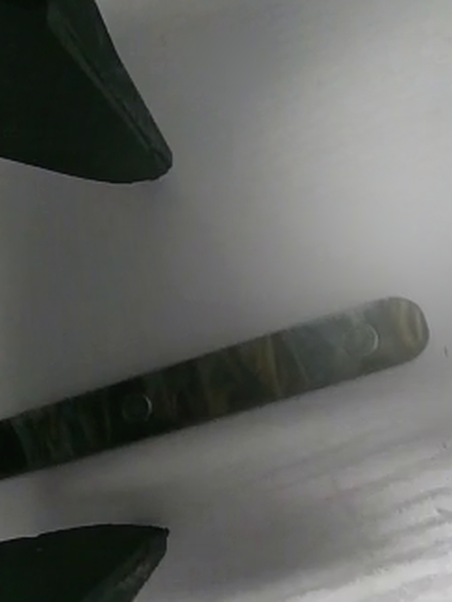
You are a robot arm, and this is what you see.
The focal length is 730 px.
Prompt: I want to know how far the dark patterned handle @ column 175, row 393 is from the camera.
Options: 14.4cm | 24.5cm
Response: 14.4cm

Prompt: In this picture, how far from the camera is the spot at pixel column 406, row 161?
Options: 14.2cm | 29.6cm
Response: 14.2cm

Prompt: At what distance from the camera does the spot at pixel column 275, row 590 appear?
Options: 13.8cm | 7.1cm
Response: 13.8cm

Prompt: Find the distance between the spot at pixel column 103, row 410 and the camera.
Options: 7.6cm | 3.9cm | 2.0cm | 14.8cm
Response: 14.8cm

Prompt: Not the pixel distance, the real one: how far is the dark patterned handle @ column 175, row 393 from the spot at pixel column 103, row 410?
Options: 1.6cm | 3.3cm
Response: 1.6cm

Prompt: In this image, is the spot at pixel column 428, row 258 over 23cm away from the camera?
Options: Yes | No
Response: No

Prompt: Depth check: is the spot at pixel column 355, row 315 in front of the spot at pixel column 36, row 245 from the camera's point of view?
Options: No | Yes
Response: Yes

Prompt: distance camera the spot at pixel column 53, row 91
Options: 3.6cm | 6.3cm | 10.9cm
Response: 10.9cm

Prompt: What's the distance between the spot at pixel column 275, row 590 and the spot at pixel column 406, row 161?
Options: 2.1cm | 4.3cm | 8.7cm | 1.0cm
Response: 8.7cm

